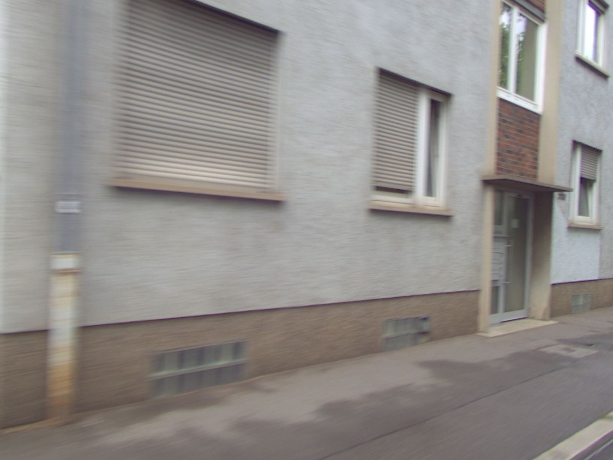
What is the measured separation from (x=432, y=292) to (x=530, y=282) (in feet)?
11.7

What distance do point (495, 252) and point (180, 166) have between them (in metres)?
6.02

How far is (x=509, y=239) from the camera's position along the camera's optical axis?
998cm

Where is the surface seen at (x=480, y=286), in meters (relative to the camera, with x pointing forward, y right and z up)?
(8.34, 2.55, -0.81)

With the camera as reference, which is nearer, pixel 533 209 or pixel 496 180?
pixel 496 180

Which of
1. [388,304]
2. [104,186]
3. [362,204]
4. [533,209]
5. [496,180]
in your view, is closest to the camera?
[104,186]

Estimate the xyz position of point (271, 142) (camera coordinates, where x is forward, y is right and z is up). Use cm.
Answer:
(539, -36, 84)

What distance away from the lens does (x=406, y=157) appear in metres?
7.02

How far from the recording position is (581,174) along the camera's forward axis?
1129 cm

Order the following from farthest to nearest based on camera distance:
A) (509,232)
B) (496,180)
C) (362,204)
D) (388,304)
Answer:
(509,232) > (496,180) > (388,304) > (362,204)

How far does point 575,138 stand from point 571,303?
2988mm

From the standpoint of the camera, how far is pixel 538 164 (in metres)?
10.00

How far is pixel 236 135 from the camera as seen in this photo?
5047 mm

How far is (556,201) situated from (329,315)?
5921 millimetres

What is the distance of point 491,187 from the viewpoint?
331 inches

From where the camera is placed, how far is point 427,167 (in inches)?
291

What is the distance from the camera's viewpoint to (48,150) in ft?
12.2

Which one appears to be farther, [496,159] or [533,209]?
[533,209]

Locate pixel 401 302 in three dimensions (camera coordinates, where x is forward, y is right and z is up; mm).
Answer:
(6921, 1165, -875)

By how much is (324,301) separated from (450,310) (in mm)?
2590

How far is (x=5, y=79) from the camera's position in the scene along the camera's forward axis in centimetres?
348

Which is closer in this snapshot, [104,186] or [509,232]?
[104,186]

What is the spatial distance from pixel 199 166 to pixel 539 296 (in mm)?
7601
